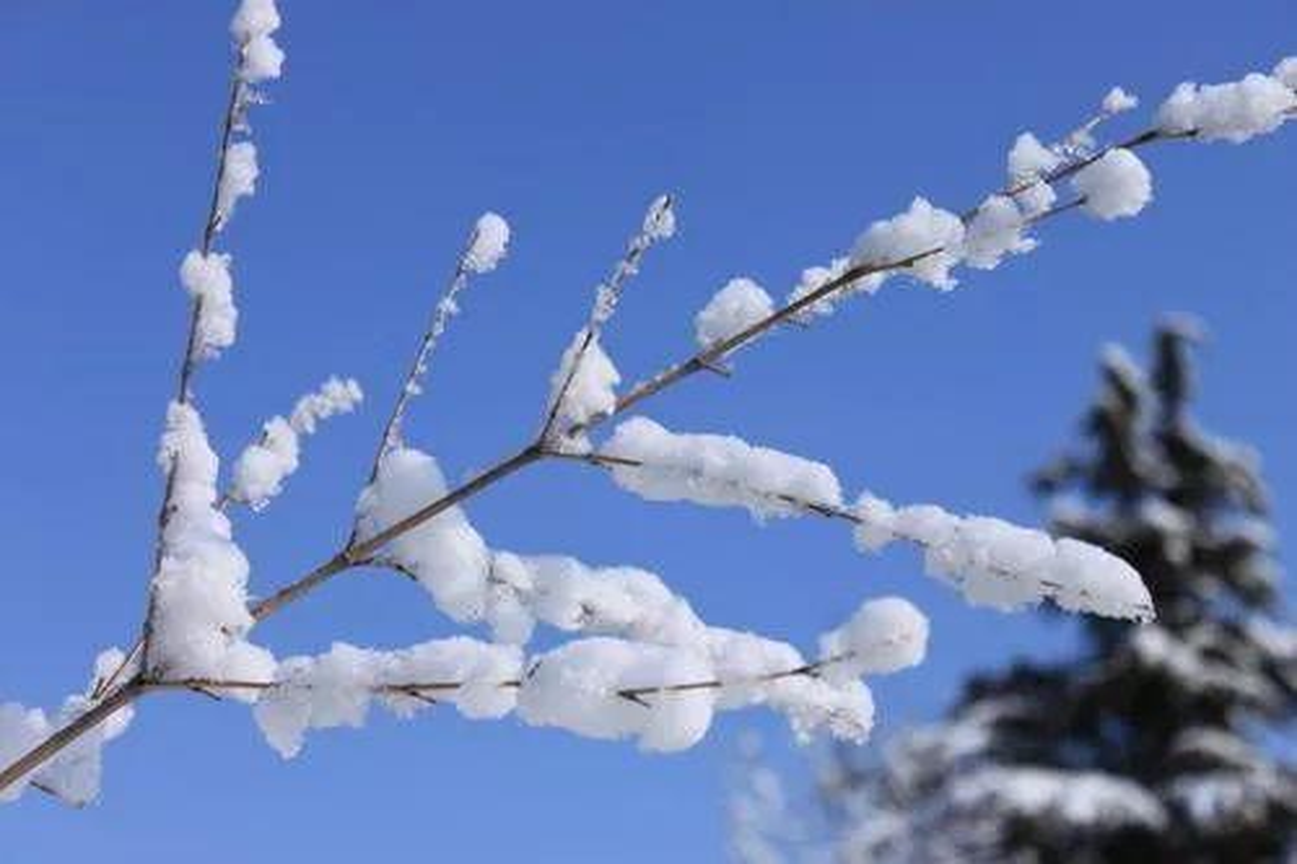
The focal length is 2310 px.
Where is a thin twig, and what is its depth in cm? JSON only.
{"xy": [652, 387], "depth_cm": 60.1}
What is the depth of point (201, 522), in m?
0.638
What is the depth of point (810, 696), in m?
0.614
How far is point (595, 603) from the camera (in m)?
0.630
